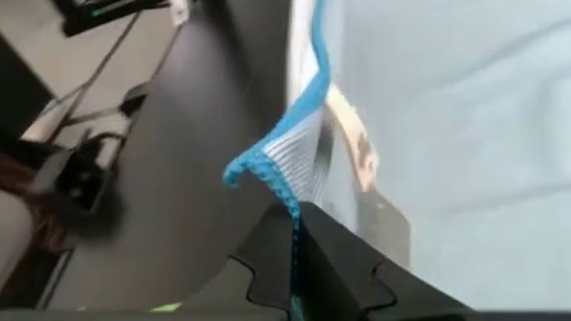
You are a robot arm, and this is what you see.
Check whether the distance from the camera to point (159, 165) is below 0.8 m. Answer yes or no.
yes
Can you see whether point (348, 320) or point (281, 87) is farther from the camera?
My answer is point (281, 87).
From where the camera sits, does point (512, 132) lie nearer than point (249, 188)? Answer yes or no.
yes
